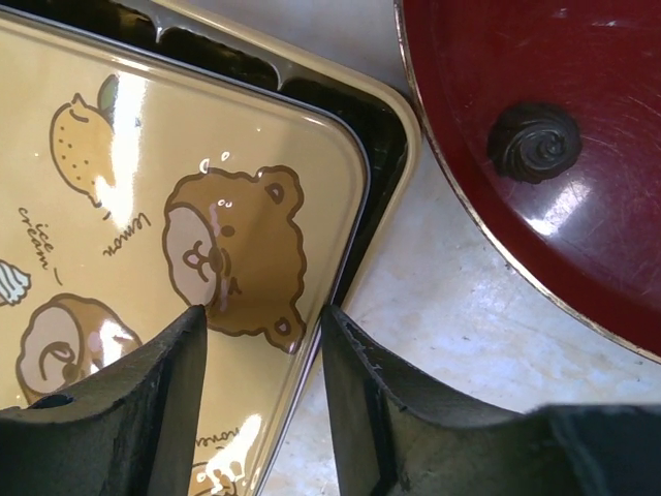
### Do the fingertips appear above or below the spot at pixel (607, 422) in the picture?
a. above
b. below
a

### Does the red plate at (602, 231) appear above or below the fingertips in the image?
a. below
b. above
b

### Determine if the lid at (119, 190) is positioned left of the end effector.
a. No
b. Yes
b

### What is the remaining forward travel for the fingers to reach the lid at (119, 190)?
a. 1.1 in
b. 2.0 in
a

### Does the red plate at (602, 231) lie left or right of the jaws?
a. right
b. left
a

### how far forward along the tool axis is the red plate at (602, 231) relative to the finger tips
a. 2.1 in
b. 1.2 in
b

